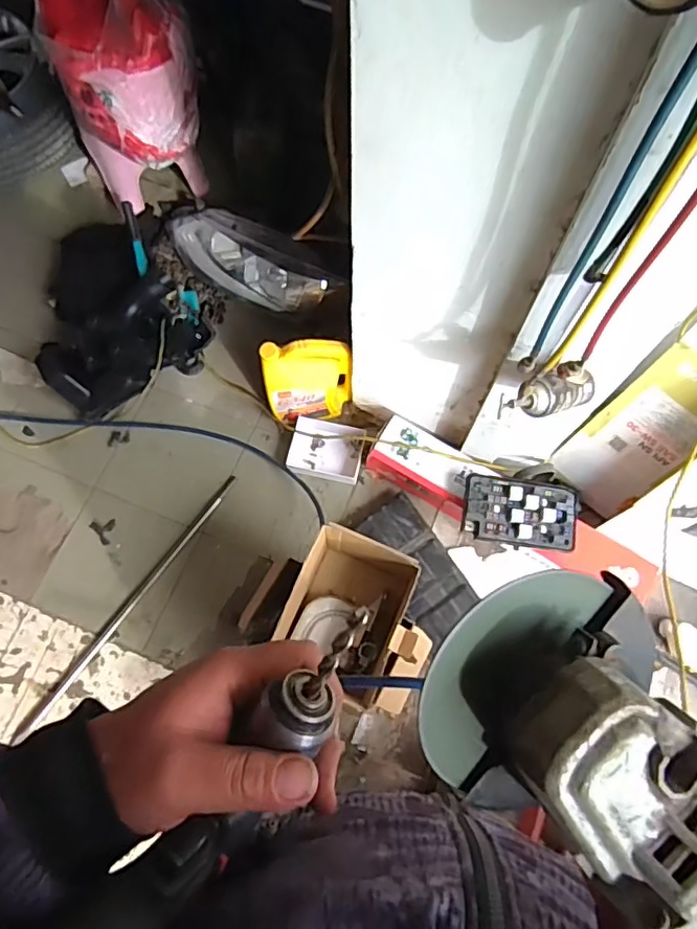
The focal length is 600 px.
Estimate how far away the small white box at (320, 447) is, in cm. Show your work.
Edge pixels: (289, 446), (361, 462)
True size ≈ 18.8 cm
Apparent size = √((361 - 289)² + (462 - 446)²) = 74 px
Depth = focal length × true size / apparent size = 600 × 18.8 / 74 = 152.4 cm
